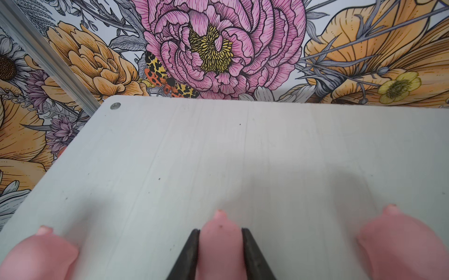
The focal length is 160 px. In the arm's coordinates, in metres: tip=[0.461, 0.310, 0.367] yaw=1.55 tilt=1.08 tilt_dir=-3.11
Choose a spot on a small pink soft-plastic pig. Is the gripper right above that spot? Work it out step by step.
Small pink soft-plastic pig: at (41, 258)
Spot straight below the gripper: (218, 237)
Offset right in the image ≈ -0.092 m
Offset up in the image ≈ -0.009 m
Image right, in the arm's axes = (cos(yaw), sin(yaw)) = (cos(1.55), sin(1.55)) = (0.021, 1.000)
Image up, in the arm's axes = (-sin(yaw), cos(yaw)) = (-1.000, 0.021)
Move = offset right × image right + offset up × image up = -0.092 × (0.021, 1.000) + (-0.009) × (-1.000, 0.021) = (0.007, -0.092) m
Goal = tip + move = (0.461, 0.310) + (0.007, -0.092) = (0.468, 0.218) m
Length of the move = √(0.007² + (-0.092)²) = 0.092 m
Lined up (within 0.02 m)? 0.092 ≥ 0.02, so no
